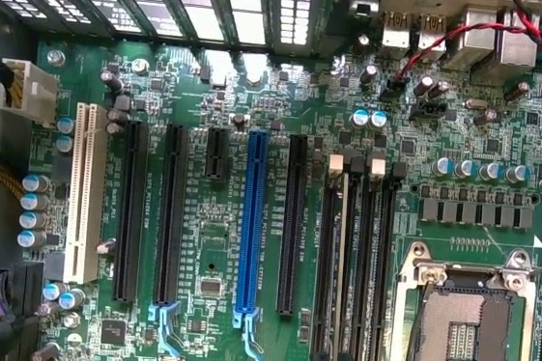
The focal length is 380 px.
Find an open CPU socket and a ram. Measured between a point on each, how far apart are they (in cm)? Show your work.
Open CPU socket: at (467, 331), depth ≈ 20.3 cm
Ram: at (337, 273), depth ≈ 19.6 cm
Offset across the image ≈ 7.7 cm
Depth offset = 20.3 − 19.6 = 0.7 cm
Straight-line distance = √(offset across the image² + depth offset²) = √(7.7² + 0.7²) = 7.7 cm
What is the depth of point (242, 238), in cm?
19.0
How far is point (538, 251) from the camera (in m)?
0.205
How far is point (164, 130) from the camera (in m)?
0.195
